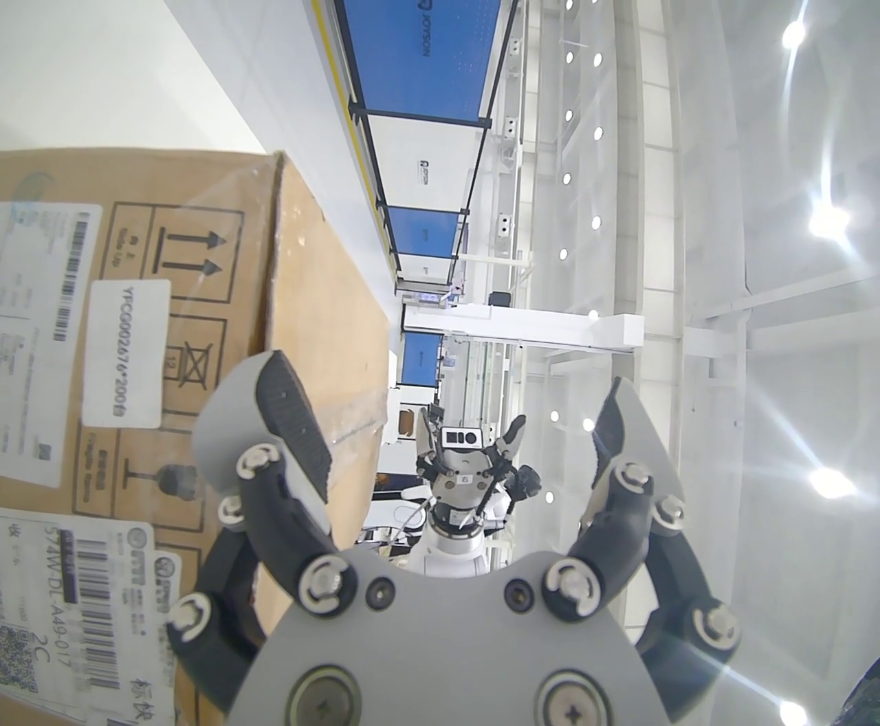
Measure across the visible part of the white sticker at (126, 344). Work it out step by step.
True span ≈ 4.9 cm
Edge pixels: (120, 427), (131, 281)
Apparent span = sqrt((131 - 120)^2 + (427 - 281)^2) = 146 px
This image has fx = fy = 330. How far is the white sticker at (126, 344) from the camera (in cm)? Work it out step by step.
Distance = focal length * true span / apparent span = 330 * 4.9 / 146 = 11.1 cm
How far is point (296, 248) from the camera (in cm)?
12.7
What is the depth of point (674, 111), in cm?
475.2
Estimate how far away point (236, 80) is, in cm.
120.7
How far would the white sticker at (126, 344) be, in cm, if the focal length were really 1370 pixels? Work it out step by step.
Distance = focal length * true span / apparent span = 1370 * 4.9 / 146 = 46.0 cm
